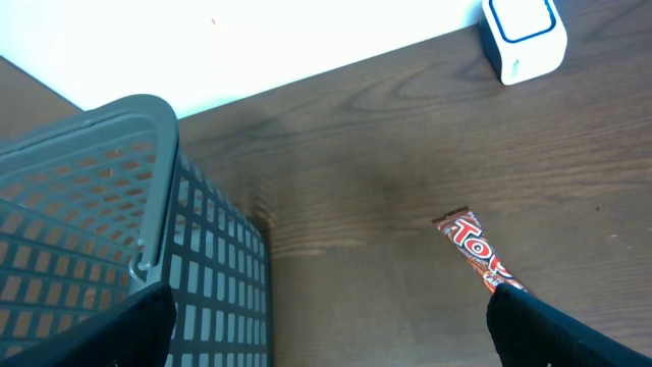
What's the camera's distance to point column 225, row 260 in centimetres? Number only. 35.6
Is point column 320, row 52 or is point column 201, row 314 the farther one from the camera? point column 320, row 52
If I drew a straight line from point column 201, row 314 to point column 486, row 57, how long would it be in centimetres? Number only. 56.8
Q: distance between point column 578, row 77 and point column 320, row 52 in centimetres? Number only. 42.0
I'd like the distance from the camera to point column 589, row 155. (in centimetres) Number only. 43.8
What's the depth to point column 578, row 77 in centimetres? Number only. 49.1
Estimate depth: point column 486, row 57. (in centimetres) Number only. 55.6
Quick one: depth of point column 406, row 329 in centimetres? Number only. 41.3
